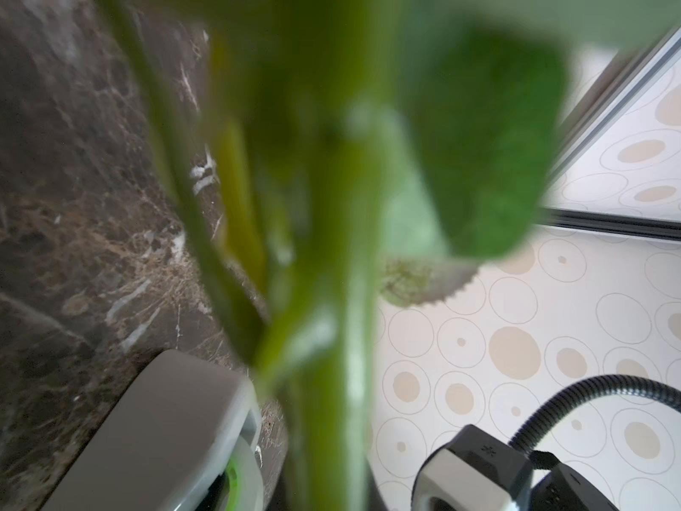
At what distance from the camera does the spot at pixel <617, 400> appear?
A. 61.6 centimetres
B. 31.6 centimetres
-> A.
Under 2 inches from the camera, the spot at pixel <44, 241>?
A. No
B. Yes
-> A.
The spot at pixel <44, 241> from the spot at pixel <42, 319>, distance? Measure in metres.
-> 0.023 metres
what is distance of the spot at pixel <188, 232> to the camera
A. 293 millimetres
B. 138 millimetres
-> B.
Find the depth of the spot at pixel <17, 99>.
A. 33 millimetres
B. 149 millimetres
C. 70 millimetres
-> C.
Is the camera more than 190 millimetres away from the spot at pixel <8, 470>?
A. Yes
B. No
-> B.
